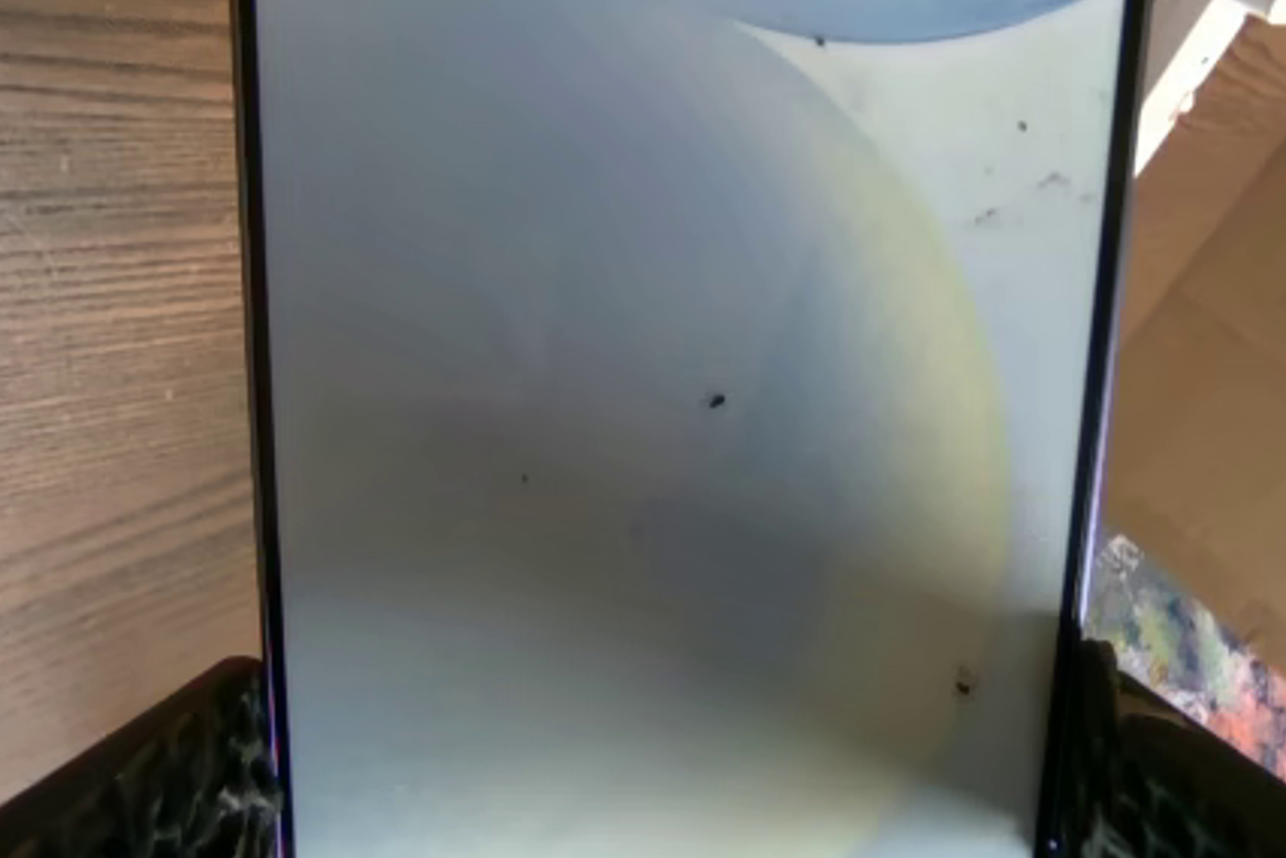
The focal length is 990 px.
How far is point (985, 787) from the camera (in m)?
0.092
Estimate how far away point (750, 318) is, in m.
0.081
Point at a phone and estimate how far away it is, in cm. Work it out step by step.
Pixel: (689, 74)
Edge pixels: (252, 362), (1109, 362)
Size in the image = 1109 − 252 = 857 px
True size ≈ 7.2 cm
Distance = focal length × true size ÷ size in the image = 990 × 7.2 ÷ 857 = 8.3 cm
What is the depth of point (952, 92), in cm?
7.7
